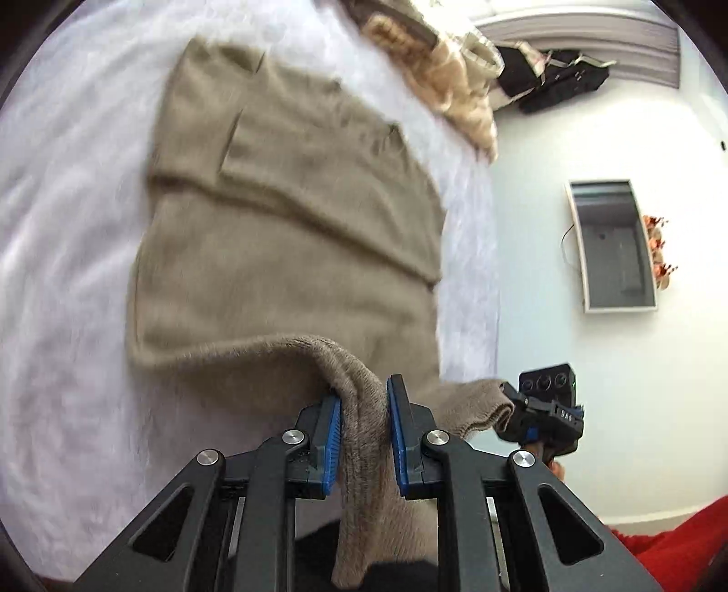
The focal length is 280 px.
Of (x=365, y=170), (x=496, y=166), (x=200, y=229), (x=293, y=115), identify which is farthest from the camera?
(x=496, y=166)

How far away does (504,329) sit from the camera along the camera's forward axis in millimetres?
1409

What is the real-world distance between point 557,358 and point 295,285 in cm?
146.1

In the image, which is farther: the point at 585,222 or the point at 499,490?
the point at 585,222

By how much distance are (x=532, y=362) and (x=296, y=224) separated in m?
1.460

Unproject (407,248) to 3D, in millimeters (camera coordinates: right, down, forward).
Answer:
(61, -87, 392)

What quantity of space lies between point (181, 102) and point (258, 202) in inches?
5.07

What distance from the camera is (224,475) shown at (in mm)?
65

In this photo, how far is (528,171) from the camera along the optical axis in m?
1.357

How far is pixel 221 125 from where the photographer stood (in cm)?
18.6

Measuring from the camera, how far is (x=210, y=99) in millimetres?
172

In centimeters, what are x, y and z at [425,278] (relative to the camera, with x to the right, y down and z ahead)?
(9.4, -4.9, 42.9)

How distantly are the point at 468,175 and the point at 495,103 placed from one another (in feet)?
4.545

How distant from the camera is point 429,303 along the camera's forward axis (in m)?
0.437

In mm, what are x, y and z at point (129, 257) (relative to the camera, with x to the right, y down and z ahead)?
(-168, -37, 145)

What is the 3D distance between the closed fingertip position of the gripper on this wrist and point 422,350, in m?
0.285

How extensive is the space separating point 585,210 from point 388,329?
1.497 metres

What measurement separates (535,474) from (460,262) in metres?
0.542

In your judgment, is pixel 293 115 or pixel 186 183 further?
pixel 293 115

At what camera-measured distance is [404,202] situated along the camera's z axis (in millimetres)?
397

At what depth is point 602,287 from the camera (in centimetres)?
105.1

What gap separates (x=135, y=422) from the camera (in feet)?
0.442

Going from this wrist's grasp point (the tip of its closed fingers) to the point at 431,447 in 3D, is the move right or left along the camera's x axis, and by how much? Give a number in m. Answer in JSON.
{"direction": "right", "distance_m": 0.021}

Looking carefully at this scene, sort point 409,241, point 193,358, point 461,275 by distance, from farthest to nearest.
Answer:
1. point 461,275
2. point 409,241
3. point 193,358

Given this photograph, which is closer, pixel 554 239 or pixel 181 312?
pixel 181 312

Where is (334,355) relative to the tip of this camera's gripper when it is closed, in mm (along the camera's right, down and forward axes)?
(-13, -15, -11)

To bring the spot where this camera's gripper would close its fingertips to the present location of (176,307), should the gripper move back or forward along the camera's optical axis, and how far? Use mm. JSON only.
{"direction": "forward", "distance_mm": 39}
